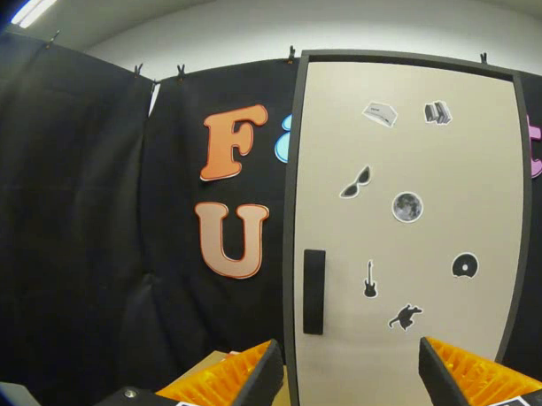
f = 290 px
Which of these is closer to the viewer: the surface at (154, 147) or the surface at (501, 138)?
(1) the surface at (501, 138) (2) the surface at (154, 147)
(1) the surface at (501, 138)
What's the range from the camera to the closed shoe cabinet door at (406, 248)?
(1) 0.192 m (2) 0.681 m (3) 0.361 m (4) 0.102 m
(3) 0.361 m
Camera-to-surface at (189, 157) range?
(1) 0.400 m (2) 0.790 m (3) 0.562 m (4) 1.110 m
(4) 1.110 m
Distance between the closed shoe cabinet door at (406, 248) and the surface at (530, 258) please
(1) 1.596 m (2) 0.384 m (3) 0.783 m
(3) 0.783 m
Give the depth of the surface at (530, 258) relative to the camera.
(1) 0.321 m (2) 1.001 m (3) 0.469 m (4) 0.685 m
(4) 0.685 m
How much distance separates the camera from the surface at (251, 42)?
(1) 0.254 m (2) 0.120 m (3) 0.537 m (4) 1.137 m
(4) 1.137 m
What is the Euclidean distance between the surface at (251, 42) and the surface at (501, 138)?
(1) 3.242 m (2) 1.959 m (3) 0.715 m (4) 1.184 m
(4) 1.184 m
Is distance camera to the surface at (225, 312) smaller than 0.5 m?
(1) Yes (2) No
(2) No
